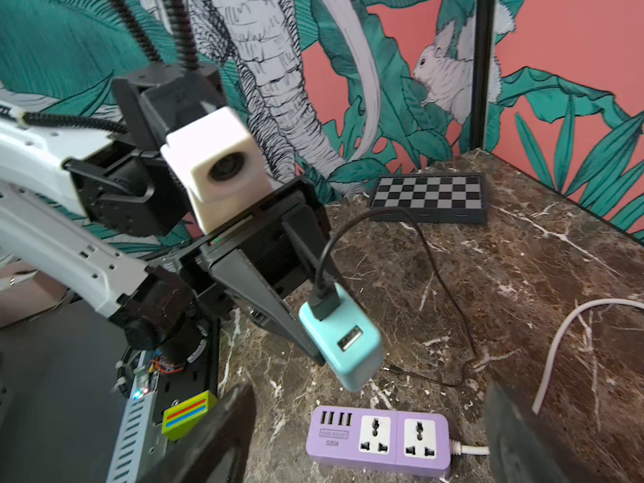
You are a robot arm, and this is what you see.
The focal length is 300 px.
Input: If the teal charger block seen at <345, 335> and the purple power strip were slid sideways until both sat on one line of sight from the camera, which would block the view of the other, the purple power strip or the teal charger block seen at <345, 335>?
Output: The teal charger block.
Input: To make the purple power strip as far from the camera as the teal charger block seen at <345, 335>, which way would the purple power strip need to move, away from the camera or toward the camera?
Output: Toward the camera.
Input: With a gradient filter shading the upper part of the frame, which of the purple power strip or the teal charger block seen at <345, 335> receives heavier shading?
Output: The teal charger block.
